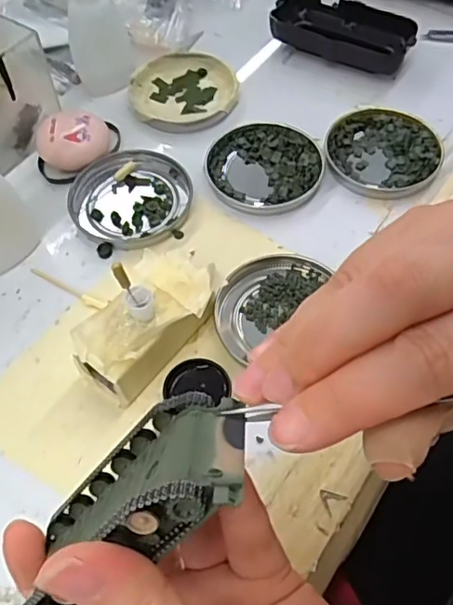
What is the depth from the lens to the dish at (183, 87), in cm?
41.8
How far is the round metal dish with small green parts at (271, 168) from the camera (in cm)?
37.6
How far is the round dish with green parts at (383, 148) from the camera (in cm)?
38.1
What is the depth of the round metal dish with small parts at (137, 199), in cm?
36.6
